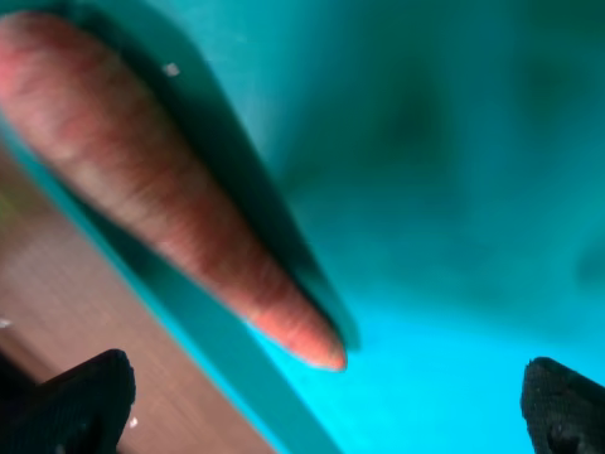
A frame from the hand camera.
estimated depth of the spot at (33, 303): 17.6 cm.
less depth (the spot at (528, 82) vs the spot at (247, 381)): The spot at (528, 82).
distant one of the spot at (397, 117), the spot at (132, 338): The spot at (132, 338).
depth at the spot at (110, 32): 9.9 cm.
